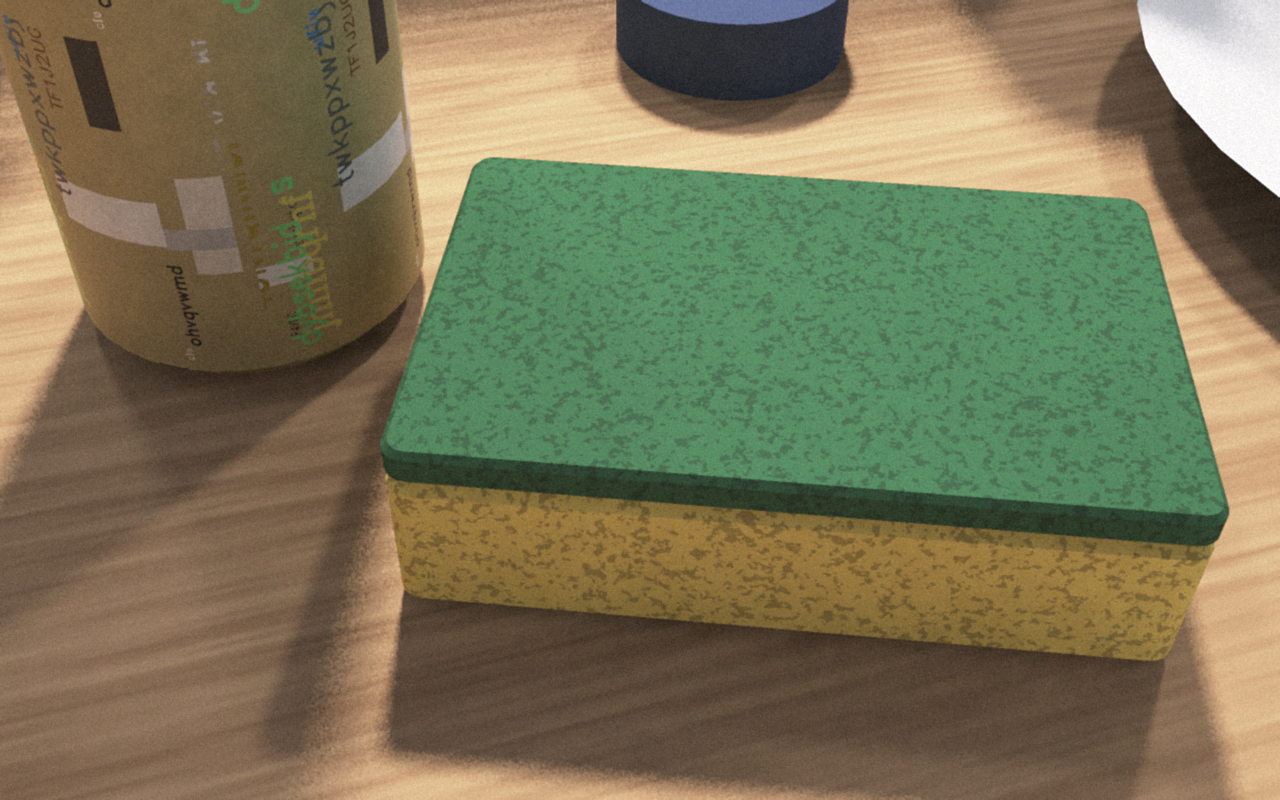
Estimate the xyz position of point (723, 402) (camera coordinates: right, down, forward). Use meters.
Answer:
(0.012, 0.000, 0.199)

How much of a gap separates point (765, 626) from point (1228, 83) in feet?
0.562

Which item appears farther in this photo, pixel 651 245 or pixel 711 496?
pixel 651 245

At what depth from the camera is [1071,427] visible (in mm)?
196

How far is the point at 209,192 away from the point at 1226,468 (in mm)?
171

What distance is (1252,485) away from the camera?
0.763ft

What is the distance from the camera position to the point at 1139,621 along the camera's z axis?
0.198m

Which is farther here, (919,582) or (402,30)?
(402,30)

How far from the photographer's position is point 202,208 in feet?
0.717

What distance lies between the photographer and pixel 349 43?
0.216 m

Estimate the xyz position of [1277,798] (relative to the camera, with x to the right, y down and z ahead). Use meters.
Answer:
(0.086, 0.054, 0.190)

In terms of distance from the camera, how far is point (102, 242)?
228 millimetres

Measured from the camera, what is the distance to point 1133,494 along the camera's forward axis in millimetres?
187

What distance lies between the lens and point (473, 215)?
0.231 metres

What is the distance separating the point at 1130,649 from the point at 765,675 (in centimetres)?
5.3

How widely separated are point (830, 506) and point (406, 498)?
59 millimetres

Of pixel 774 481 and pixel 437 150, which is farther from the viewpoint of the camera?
pixel 437 150
